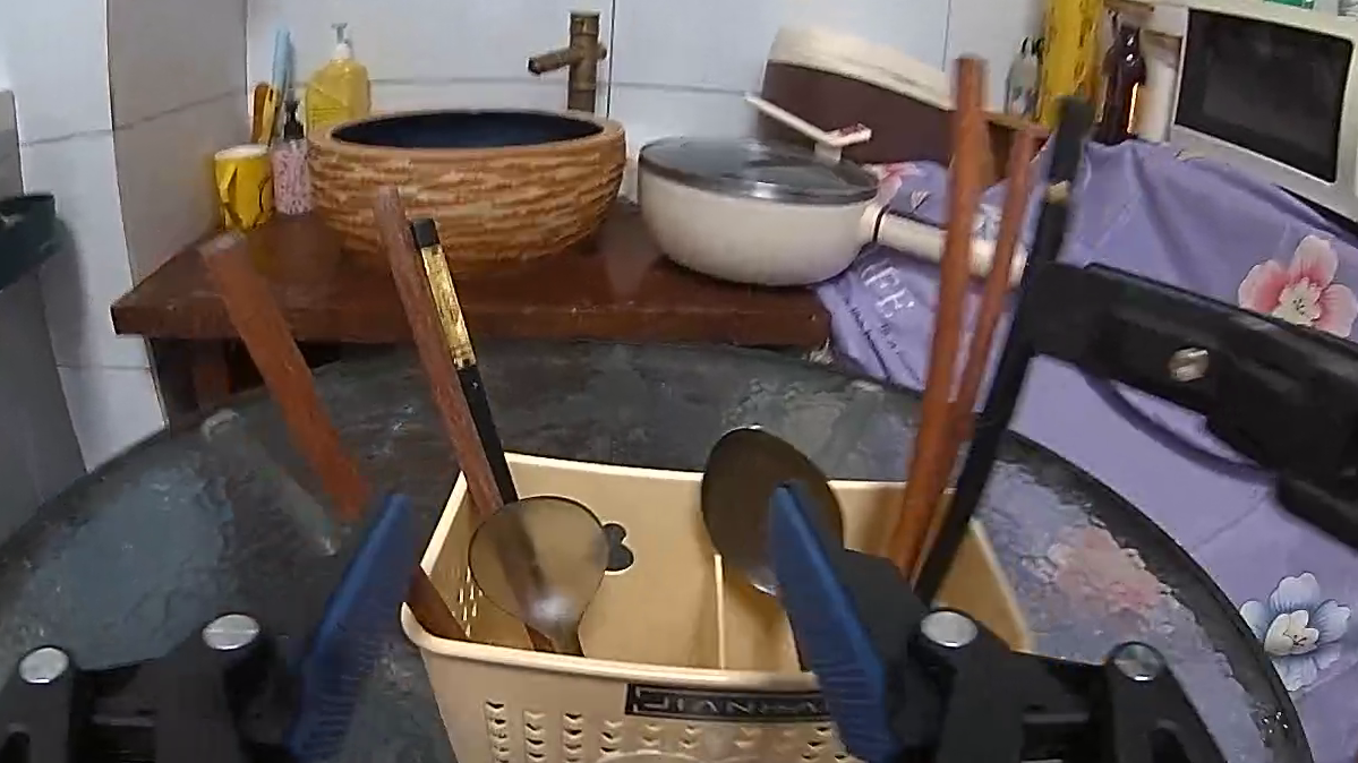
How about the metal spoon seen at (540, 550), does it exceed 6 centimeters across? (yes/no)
No
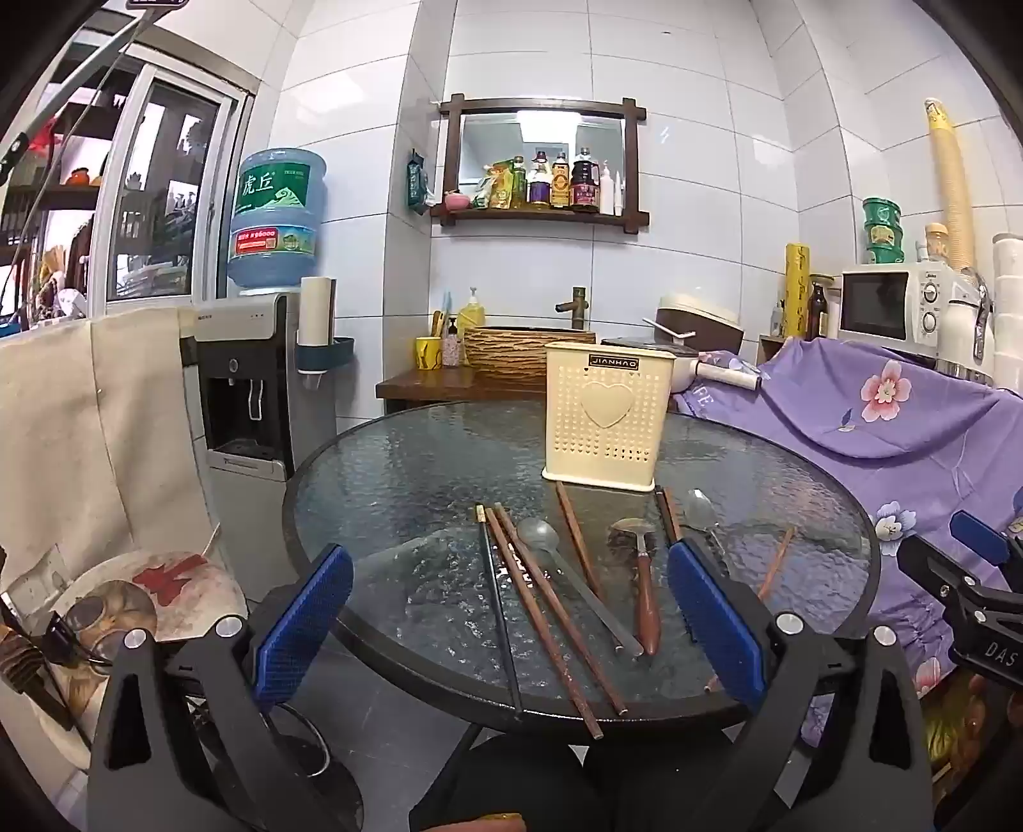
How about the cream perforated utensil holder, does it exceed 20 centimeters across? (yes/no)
No
